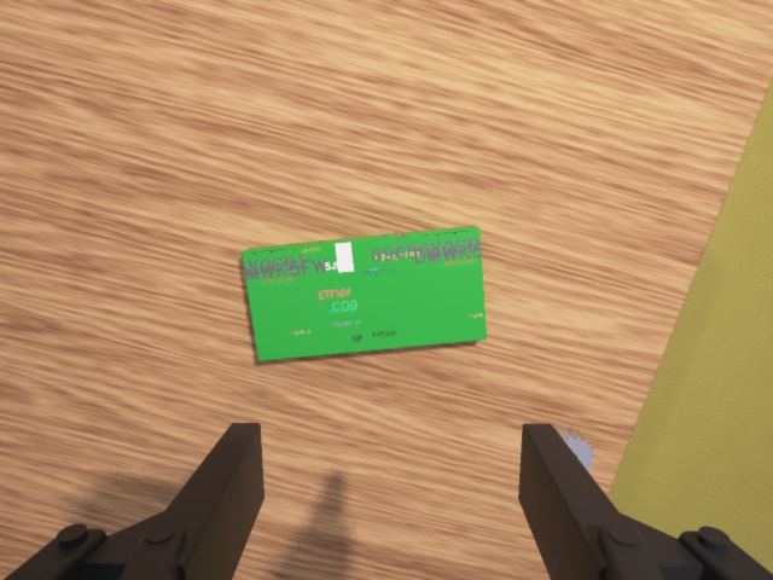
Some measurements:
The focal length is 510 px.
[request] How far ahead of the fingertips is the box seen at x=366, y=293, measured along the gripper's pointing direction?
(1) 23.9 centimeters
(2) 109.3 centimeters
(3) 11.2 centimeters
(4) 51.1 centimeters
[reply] (1) 23.9 centimeters
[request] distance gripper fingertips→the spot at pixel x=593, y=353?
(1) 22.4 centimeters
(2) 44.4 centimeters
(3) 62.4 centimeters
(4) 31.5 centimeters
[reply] (4) 31.5 centimeters
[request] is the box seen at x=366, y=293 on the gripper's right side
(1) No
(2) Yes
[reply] (1) No
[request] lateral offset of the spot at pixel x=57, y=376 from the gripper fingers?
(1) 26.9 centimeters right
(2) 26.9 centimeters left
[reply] (2) 26.9 centimeters left
